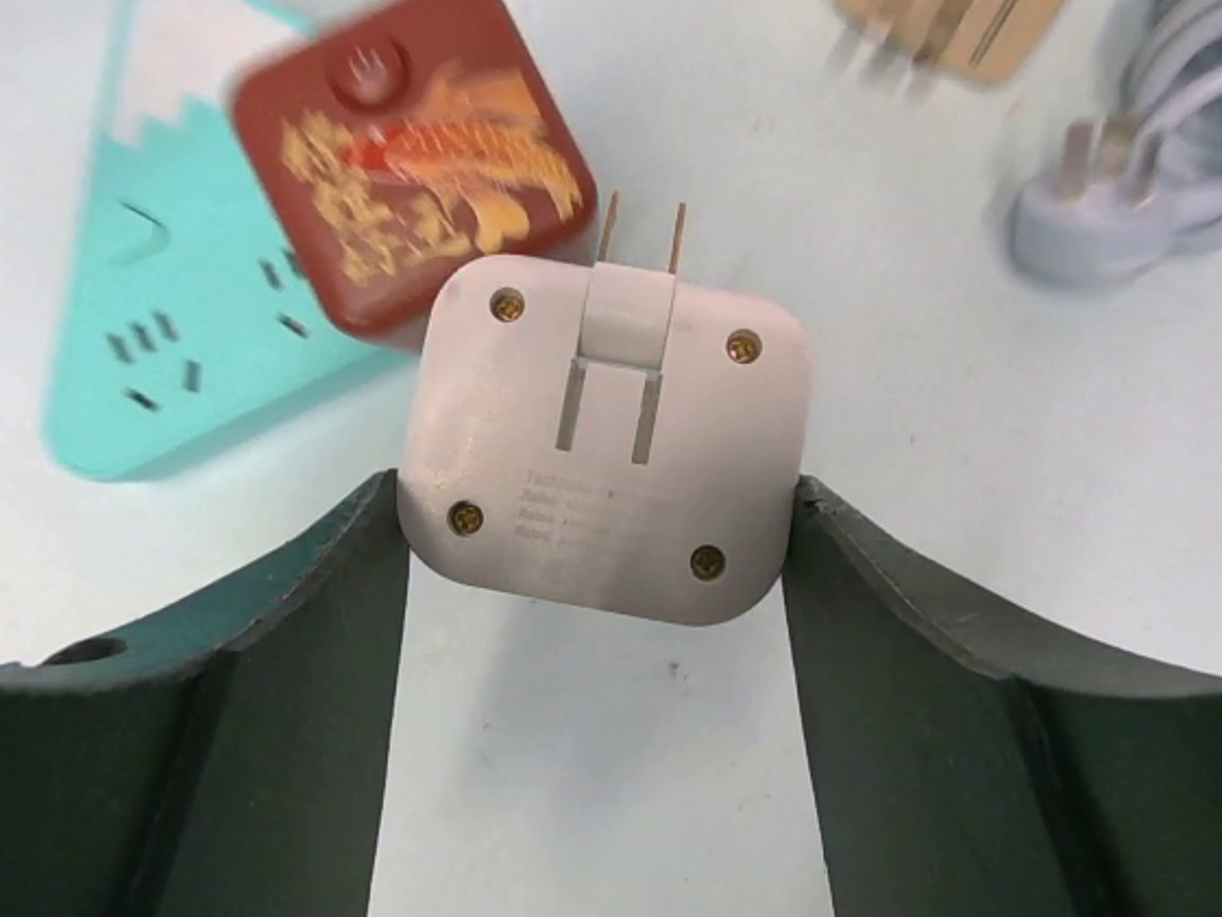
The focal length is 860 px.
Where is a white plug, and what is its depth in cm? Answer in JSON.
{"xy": [602, 443], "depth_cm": 13.7}
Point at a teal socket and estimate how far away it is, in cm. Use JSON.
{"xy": [107, 264], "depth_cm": 21.3}
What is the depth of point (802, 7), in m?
0.262
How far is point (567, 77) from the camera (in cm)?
26.1
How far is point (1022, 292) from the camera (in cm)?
23.7
